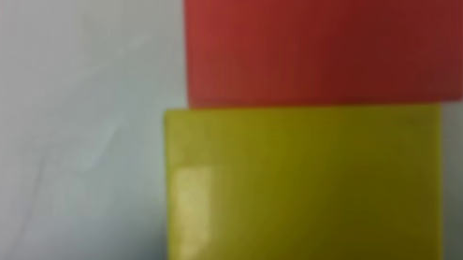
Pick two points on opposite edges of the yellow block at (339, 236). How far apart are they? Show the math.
Actual size ≈ 4.3 cm
Edges: (170, 238), (440, 235)
Apparent size = √((440 − 170)² + (238 − 235)²) = 270 px
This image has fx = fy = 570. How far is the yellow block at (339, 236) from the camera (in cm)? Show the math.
Distance from the camera = focal length × actual size / apparent size = 570 × 4.3 / 270 = 9.1 cm
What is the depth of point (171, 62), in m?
0.11
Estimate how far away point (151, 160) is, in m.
0.12
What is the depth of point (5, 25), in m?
0.11
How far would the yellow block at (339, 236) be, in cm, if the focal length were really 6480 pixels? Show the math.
Distance from the camera = focal length × actual size / apparent size = 6480 × 4.3 / 270 = 103.2 cm
